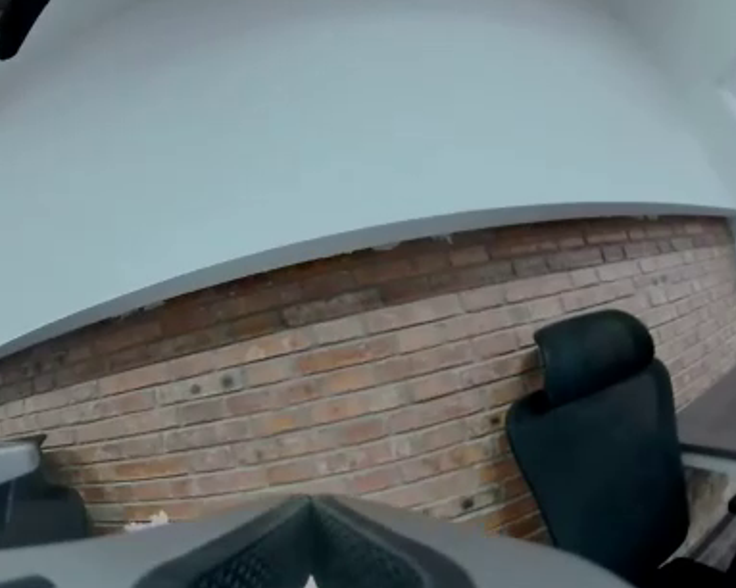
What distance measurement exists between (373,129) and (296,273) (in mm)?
394

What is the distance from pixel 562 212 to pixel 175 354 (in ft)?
3.536

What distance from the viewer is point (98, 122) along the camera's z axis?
25.13 inches

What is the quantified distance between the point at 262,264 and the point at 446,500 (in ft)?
2.288

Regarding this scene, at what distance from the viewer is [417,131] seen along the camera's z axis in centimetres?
69.3

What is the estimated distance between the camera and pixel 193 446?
0.540 metres

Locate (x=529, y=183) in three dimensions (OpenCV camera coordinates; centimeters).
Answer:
(39.9, -27.8, 69.4)

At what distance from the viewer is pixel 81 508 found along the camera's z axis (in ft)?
1.138

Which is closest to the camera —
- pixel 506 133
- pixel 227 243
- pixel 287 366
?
pixel 227 243

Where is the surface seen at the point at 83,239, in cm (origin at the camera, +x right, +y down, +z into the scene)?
(-68.8, -17.4, 52.0)

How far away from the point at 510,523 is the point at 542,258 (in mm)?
713

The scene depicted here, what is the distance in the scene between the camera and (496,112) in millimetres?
759

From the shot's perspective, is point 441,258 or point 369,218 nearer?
point 369,218

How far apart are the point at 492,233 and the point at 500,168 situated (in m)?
0.178

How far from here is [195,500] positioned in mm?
498

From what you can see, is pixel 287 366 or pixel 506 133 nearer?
pixel 287 366

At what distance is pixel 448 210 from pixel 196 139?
62.5 cm

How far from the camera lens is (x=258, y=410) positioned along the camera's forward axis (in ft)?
1.940

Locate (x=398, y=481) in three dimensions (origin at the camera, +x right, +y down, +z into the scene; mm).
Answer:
(86, 423, 584)

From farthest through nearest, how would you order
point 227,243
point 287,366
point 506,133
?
point 506,133
point 287,366
point 227,243

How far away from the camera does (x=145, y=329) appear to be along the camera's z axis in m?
0.609

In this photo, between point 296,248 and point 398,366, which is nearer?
point 296,248

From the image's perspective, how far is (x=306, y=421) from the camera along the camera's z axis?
599mm
